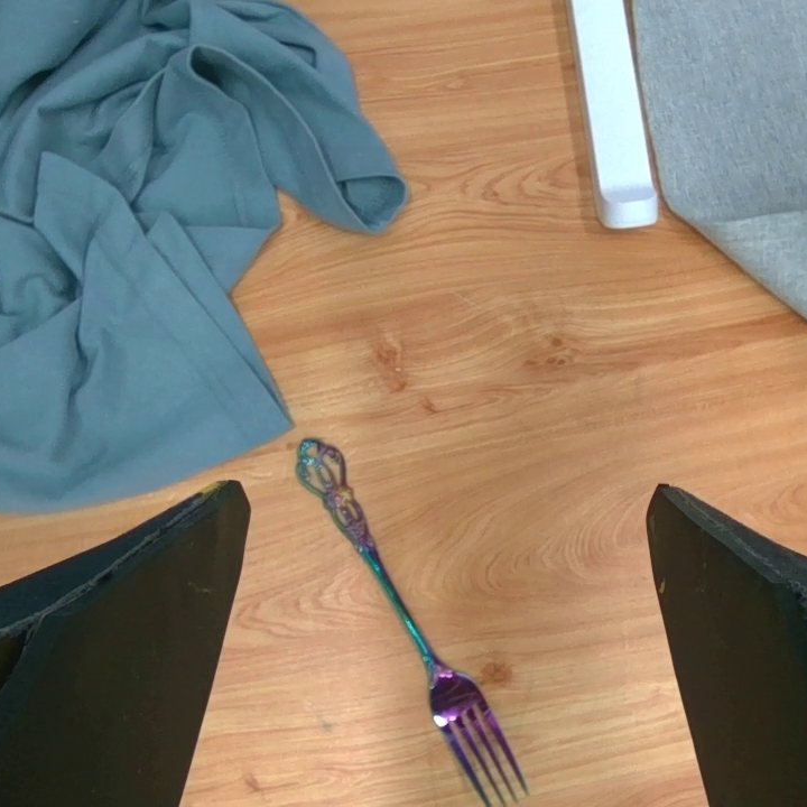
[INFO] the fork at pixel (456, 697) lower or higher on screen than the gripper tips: lower
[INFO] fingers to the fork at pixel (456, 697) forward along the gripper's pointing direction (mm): 42
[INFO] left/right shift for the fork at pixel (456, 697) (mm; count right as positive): 3
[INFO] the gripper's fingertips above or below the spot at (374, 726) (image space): above
